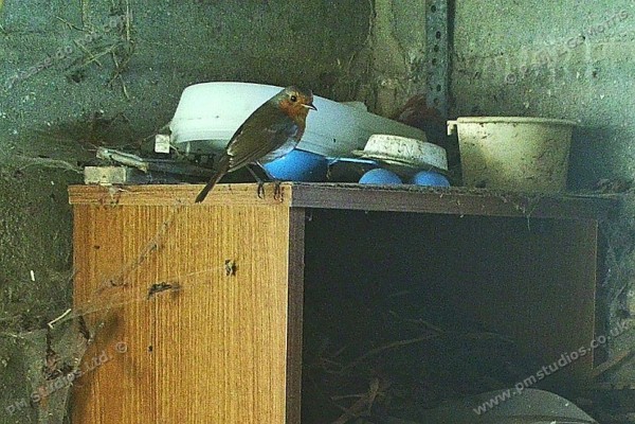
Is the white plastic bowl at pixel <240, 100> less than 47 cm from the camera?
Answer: nope
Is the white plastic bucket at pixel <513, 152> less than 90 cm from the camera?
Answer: nope
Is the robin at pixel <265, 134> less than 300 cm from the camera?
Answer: yep
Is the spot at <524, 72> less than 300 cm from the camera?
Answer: yep
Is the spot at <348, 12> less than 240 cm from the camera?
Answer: yep
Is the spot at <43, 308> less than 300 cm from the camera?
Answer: yep
